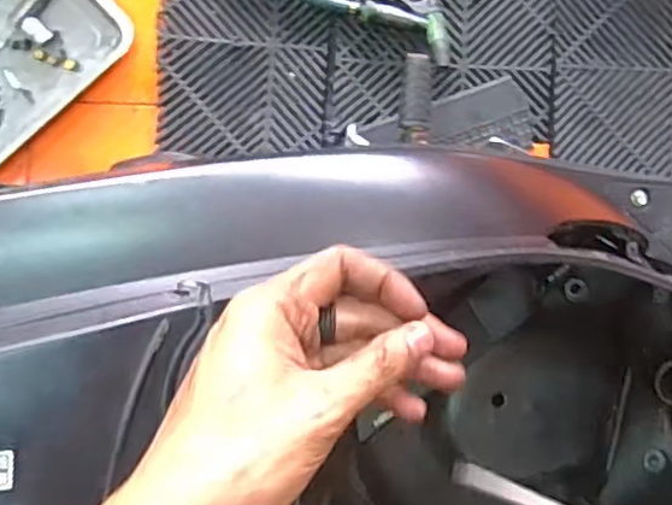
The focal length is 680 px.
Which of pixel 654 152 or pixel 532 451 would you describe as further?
pixel 654 152

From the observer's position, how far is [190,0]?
3.453 feet

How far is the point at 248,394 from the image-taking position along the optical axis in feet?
0.902

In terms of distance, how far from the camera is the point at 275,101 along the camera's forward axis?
106.8 centimetres

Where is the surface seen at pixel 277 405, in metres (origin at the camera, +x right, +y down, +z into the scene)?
(-0.019, 0.056, 0.275)

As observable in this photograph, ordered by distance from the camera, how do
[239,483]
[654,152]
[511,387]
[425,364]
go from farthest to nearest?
[654,152]
[511,387]
[425,364]
[239,483]

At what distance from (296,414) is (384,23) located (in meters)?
0.848

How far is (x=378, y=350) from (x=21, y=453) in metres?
0.171

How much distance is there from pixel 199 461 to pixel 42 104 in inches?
37.60

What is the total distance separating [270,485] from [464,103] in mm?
852

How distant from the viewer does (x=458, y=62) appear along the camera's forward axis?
103.0 centimetres

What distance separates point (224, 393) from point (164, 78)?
87.6cm

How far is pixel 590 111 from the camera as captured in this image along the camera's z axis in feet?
3.331

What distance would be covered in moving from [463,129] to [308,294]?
2.600ft

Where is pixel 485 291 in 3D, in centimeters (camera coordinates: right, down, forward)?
(12.7, 3.2, 57.0)

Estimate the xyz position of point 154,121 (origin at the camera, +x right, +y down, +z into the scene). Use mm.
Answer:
(-263, -200, 1077)

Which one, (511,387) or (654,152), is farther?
(654,152)

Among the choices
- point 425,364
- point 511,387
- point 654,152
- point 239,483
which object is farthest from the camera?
point 654,152

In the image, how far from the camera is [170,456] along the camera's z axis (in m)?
0.276

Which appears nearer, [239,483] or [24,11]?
[239,483]

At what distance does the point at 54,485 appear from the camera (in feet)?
1.184

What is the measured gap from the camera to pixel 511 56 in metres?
1.020

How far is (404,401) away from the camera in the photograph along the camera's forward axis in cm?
32.3
